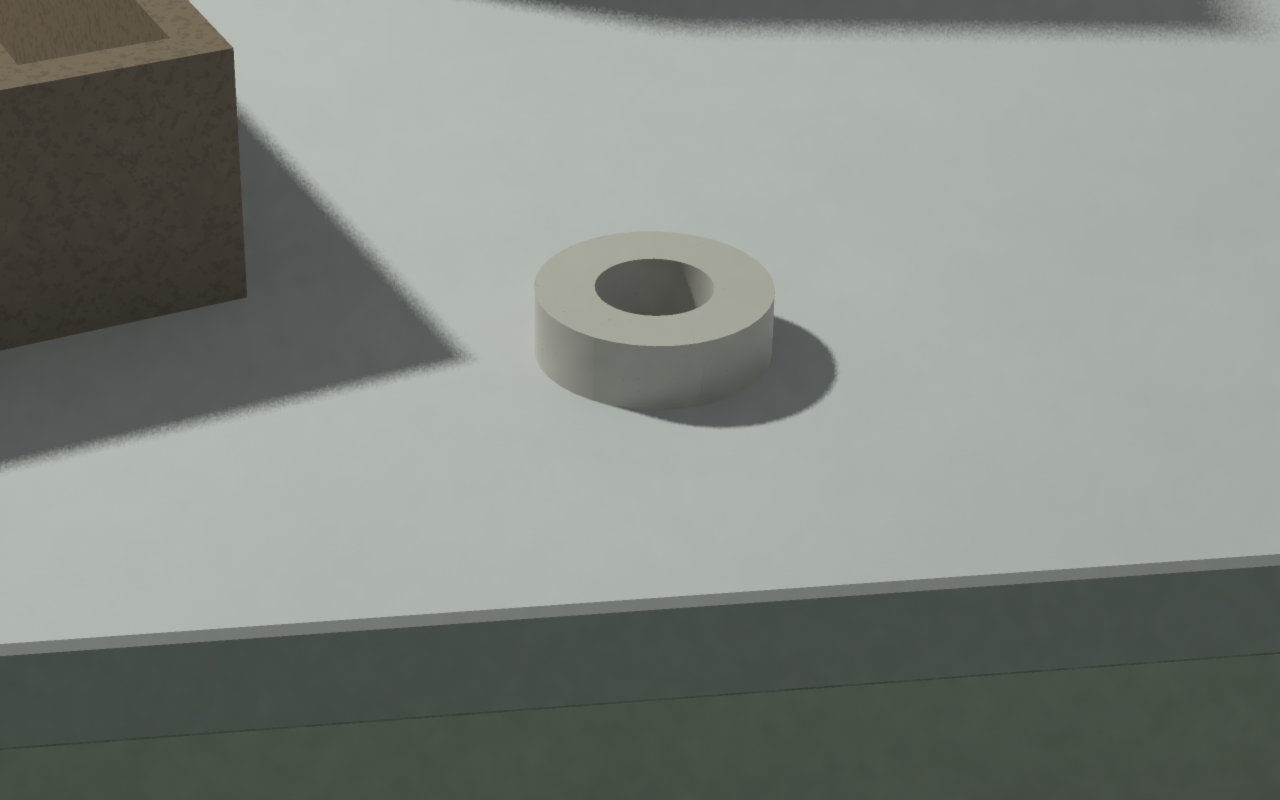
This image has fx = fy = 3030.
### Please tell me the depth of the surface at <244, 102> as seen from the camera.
About 94.7 cm

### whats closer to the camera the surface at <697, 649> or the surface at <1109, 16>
The surface at <697, 649>

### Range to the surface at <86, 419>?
About 78.1 cm

